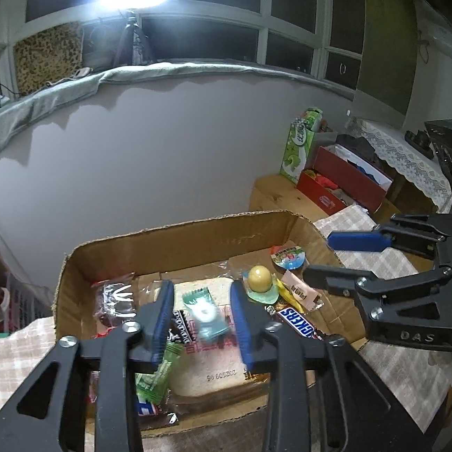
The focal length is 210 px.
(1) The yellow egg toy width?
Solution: 26 mm
